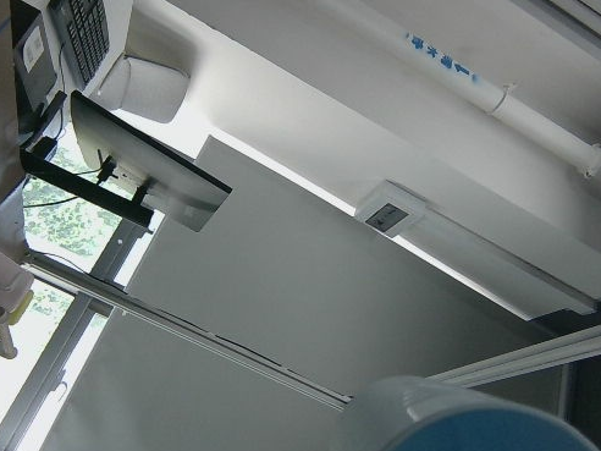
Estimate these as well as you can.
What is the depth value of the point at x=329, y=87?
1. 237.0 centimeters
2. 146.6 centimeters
1

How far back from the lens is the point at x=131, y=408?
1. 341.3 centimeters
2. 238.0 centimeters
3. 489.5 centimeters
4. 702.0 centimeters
2

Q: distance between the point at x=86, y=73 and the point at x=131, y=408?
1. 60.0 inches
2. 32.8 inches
1

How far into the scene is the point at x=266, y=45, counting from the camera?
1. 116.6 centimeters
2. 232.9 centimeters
2

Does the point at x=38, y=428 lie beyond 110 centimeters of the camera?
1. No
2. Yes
2

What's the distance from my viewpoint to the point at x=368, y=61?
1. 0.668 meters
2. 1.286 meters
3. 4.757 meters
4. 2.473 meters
4

